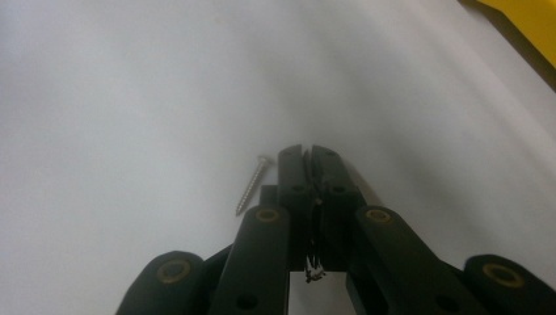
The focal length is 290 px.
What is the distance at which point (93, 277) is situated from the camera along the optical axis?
10.8cm

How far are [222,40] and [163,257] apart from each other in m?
0.095

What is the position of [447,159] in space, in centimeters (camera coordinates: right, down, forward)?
(6.8, 0.1, 11.4)

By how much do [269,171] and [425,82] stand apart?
2.97 inches

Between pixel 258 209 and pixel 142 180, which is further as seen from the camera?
pixel 142 180

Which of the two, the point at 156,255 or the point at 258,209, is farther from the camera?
the point at 156,255

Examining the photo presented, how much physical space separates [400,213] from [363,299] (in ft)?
0.176

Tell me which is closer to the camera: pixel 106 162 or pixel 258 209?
pixel 258 209

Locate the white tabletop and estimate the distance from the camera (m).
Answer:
[118,99], 0.119 m

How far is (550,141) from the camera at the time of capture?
115 mm

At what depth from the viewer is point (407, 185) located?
0.113 m

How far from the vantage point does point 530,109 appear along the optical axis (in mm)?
117

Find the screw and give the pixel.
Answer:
(255, 184)

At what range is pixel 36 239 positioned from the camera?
11.0 cm

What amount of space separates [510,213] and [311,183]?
3.38 inches

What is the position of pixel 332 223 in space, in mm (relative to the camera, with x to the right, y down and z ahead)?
(14, 18, 75)

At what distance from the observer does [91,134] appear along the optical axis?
0.381 ft

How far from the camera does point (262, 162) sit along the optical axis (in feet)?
0.374

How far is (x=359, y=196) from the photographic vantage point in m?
0.076
